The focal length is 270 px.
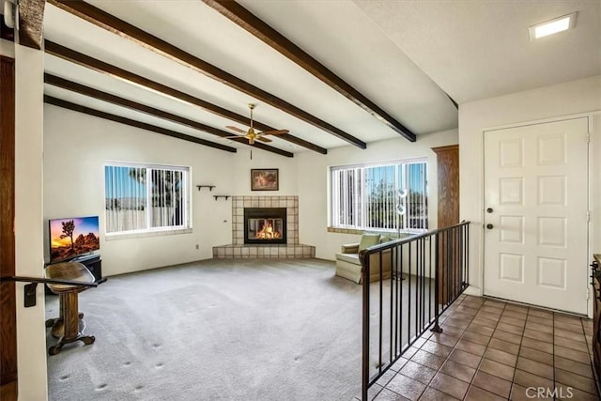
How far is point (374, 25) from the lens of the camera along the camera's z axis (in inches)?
85.4

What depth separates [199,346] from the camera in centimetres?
246

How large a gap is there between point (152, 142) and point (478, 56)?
5.54 m

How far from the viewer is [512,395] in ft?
5.34

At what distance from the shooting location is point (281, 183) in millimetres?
6766

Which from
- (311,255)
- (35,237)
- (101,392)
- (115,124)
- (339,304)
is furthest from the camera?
(311,255)

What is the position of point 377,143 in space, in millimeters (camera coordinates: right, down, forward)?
(1552, -1147, 5418)

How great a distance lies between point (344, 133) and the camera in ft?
16.4

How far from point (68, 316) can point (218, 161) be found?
4517 mm

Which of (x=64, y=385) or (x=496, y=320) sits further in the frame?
(x=496, y=320)

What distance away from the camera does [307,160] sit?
21.7 ft

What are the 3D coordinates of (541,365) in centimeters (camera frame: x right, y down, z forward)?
(170, 116, 190)

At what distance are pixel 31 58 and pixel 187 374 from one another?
2288mm

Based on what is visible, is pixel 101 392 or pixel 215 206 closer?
pixel 101 392

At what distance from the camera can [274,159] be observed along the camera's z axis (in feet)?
22.1

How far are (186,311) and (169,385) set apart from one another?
1412 millimetres

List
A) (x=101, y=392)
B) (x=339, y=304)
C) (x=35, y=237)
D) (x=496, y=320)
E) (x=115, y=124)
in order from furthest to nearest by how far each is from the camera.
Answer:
(x=115, y=124)
(x=339, y=304)
(x=496, y=320)
(x=101, y=392)
(x=35, y=237)

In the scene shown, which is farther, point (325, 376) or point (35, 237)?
point (325, 376)

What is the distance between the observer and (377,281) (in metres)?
4.45

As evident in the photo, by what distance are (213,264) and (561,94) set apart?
19.5 ft

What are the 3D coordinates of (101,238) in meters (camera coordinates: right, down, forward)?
(-3.54, 0.67, 4.82)

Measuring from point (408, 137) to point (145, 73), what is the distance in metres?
4.06

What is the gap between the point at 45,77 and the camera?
361cm
